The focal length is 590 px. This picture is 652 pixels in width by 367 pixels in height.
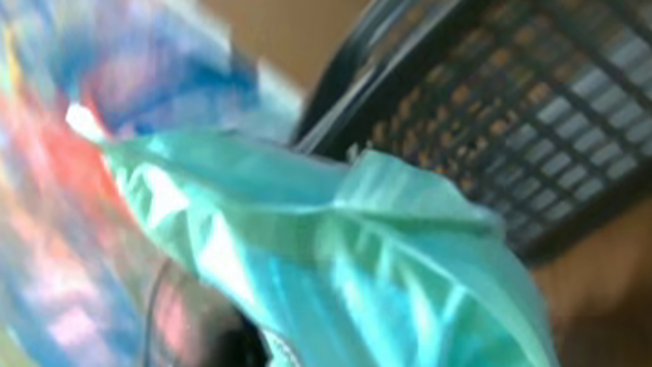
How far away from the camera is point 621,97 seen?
1.490ft

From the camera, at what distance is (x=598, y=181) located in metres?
0.51

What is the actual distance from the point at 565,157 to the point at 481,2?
170mm

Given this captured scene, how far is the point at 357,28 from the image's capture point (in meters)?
0.74

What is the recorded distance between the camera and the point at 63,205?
1.18 meters

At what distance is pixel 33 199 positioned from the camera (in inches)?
46.68

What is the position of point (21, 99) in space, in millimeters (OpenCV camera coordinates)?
(-531, -148, 1089)

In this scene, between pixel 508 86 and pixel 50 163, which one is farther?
pixel 50 163

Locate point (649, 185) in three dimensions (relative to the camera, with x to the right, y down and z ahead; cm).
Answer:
(28.9, 0.2, 50.3)

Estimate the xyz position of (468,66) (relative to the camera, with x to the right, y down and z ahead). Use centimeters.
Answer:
(11.3, -9.2, 45.8)

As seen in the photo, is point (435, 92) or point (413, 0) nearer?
point (435, 92)

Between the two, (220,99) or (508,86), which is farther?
(220,99)

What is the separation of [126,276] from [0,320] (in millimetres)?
345

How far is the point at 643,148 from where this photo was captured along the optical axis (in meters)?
0.48

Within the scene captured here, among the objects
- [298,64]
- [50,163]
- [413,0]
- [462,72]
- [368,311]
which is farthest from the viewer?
[50,163]

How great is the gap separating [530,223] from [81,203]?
901mm

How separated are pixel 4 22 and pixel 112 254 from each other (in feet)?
1.52

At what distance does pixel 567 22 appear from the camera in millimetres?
420

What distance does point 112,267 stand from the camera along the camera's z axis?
1.24 m

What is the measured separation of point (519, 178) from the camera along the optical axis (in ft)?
1.71

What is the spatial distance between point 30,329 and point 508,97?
4.113 feet

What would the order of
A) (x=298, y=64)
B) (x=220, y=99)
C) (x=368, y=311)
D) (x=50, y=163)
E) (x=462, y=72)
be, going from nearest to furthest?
(x=368, y=311), (x=462, y=72), (x=298, y=64), (x=220, y=99), (x=50, y=163)

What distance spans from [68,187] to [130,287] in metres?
0.24
